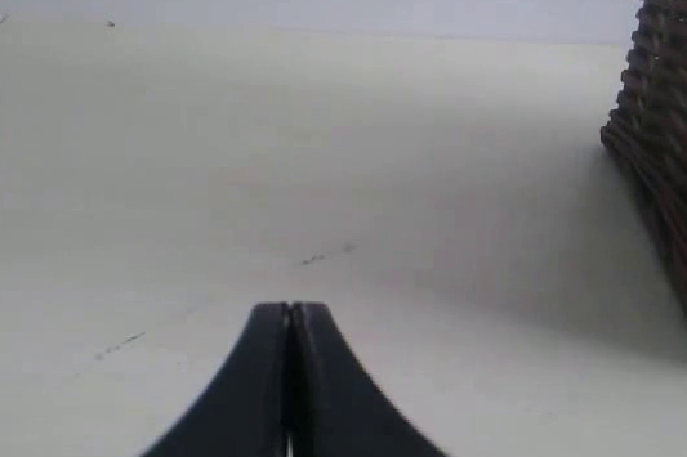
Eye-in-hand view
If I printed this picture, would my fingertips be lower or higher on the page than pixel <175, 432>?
higher
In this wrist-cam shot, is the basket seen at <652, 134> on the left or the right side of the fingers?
right
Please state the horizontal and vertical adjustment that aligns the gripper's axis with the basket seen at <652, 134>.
right by 0.238 m, down by 0.048 m
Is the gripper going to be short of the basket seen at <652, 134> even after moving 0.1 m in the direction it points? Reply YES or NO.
YES
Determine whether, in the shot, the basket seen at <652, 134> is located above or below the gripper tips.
above
